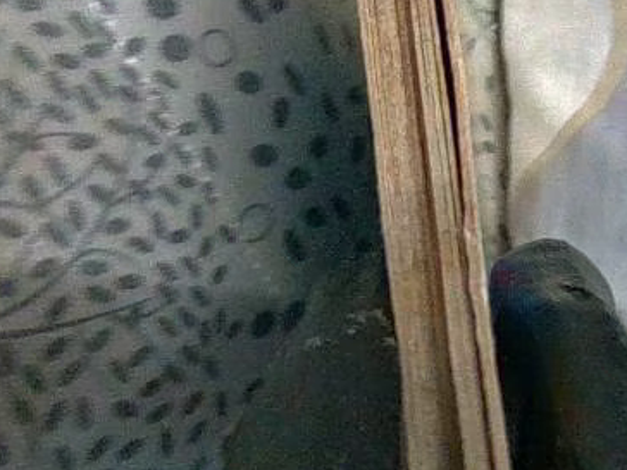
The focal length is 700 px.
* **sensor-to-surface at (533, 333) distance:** 6.8 cm.
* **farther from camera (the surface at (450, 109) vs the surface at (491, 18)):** The surface at (491, 18).
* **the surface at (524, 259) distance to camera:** 8.3 cm.
